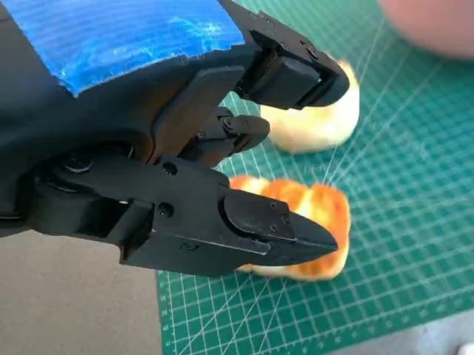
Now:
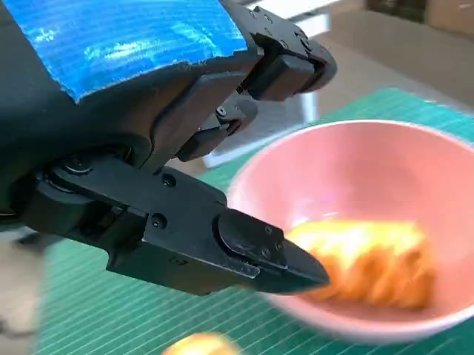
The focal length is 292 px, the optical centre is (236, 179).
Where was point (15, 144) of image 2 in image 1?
on the gripper
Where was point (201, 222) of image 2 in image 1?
on the gripper
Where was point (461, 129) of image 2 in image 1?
out of view
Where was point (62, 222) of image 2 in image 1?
on the gripper
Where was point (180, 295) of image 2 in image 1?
hidden
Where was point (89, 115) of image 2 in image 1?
on the gripper
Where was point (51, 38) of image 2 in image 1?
moved
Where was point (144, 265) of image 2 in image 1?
on the gripper
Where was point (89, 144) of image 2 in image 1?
on the gripper
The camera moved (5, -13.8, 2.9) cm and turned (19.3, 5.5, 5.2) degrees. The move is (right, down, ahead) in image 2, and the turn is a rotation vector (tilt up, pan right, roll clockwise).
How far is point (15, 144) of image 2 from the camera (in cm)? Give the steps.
Same point in image 1: it moves with the camera, so can't triangulate
Estimated depth ≈ 5.1 cm
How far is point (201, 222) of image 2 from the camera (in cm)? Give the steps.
Same point in image 1: it moves with the camera, so can't triangulate
Estimated depth ≈ 7.8 cm
